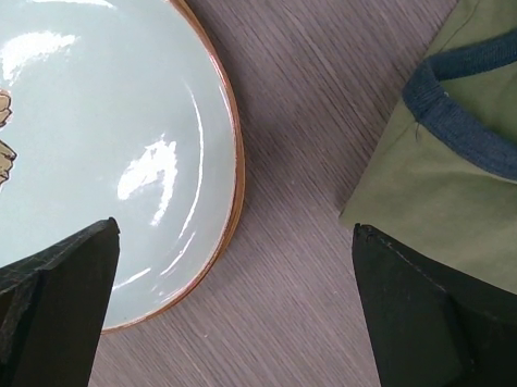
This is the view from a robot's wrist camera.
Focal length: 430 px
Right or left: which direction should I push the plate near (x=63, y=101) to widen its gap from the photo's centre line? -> Left
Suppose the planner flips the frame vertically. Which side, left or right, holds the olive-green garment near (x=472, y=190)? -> Right
